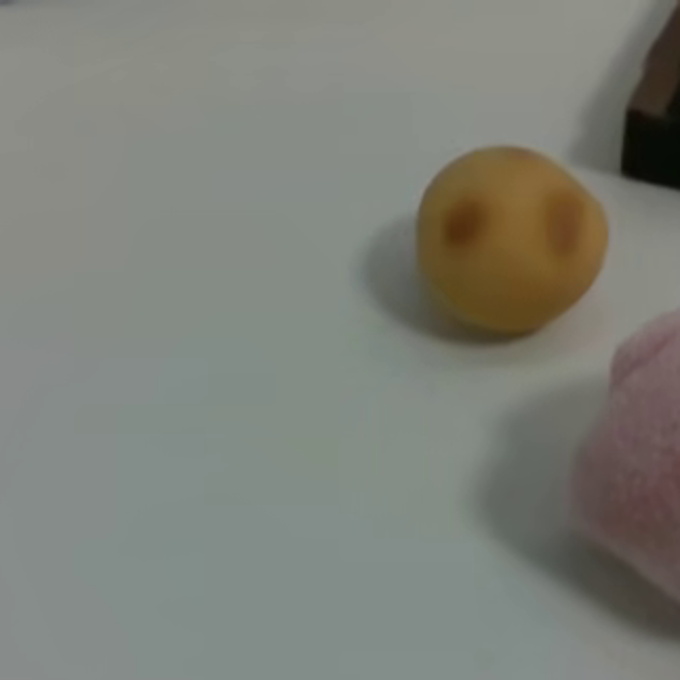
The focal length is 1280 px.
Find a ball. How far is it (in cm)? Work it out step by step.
Location: (514, 238)
Edges: (437, 174), (570, 307)
Span in pixels = √((570 − 437)² + (307 − 174)²) = 188 px
Actual span ≈ 6.9 cm
Distance from the camera = focal length × actual span ÷ span in pixels = 1280 × 6.9 ÷ 188 = 47.0 cm
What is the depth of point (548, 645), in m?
0.397
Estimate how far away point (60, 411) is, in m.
0.484
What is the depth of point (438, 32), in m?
0.618
